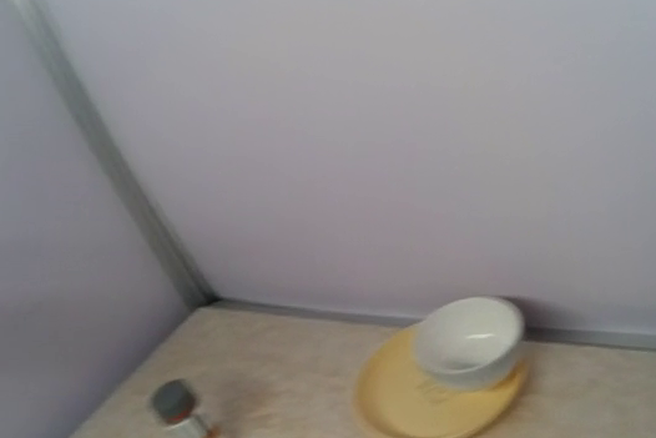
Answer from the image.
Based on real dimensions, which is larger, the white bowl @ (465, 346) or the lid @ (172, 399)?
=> The white bowl
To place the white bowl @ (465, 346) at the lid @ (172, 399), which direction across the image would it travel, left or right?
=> Left
